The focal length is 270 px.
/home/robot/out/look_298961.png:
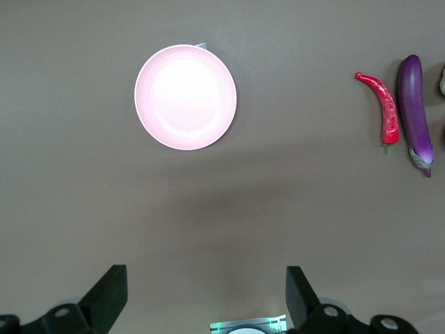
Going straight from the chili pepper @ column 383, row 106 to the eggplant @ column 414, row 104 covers 5.4 cm.
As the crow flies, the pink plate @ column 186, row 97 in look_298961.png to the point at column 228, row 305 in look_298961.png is 50.4 cm.
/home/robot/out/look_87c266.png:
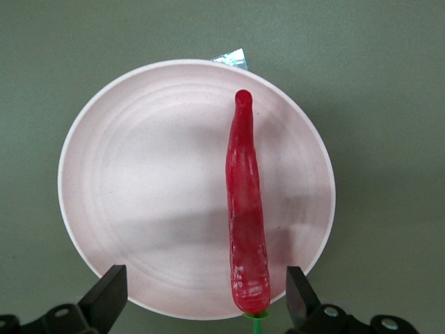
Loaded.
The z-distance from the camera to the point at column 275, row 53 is 18.7 cm.
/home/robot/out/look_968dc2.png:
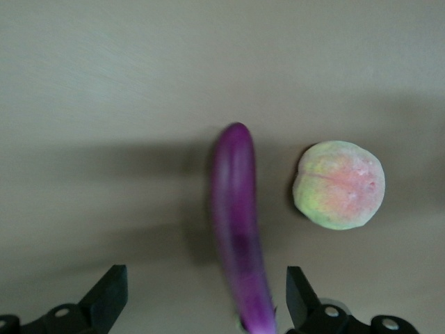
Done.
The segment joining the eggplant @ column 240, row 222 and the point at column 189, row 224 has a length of 4.8 cm.
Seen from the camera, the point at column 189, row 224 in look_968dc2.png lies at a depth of 24.6 cm.
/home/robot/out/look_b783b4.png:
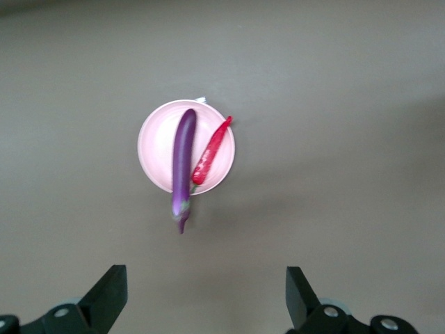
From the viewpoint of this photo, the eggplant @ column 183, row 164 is 54.2 cm away.
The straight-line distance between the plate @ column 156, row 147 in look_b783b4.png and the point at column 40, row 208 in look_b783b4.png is 30.6 cm.
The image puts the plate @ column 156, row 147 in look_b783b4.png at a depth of 57.9 cm.
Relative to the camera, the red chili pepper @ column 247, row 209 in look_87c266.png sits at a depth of 17.8 cm.
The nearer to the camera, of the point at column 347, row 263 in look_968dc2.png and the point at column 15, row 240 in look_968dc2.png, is the point at column 15, row 240 in look_968dc2.png.
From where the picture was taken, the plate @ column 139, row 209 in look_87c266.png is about 21.8 cm away.
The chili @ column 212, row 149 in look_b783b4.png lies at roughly 55.2 cm from the camera.
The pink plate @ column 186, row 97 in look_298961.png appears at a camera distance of 53.9 cm.
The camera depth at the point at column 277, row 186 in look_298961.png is 58.8 cm.
